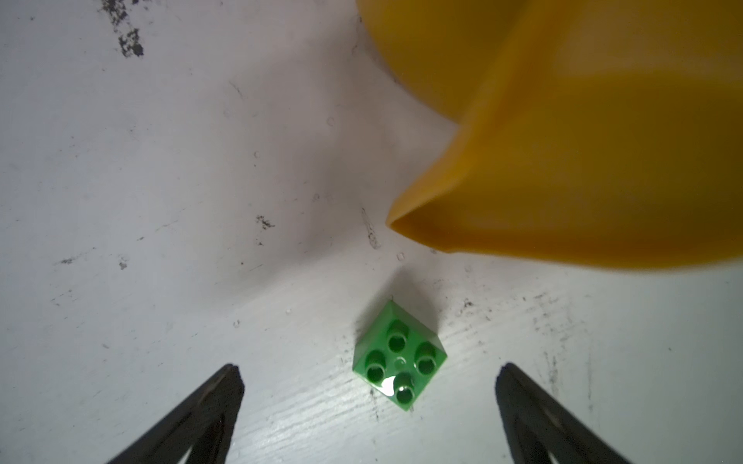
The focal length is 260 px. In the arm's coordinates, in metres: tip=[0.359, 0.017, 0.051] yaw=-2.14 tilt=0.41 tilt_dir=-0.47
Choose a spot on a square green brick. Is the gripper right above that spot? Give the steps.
Square green brick: at (398, 353)
Where the gripper would land: (373, 346)
Gap right in the picture ~ 0.012 m
Gap up in the picture ~ -0.002 m
Picture right, in the arm's axes = (cos(yaw), sin(yaw)) = (cos(-2.14), sin(-2.14)) = (-0.539, -0.842)
Picture up, in the arm's axes = (-sin(yaw), cos(yaw)) = (0.842, -0.539)
Move = gap right * picture right + gap up * picture up = 0.012 * (-0.539, -0.842) + (-0.002) * (0.842, -0.539) = (-0.008, -0.009) m
New position = tip + move = (0.359, 0.017) + (-0.008, -0.009) = (0.351, 0.008) m
Length of the move = sqrt((-0.008)**2 + (-0.009)**2) = 0.012 m
Lined up (within 0.02 m)? 0.012 < 0.02, so yes
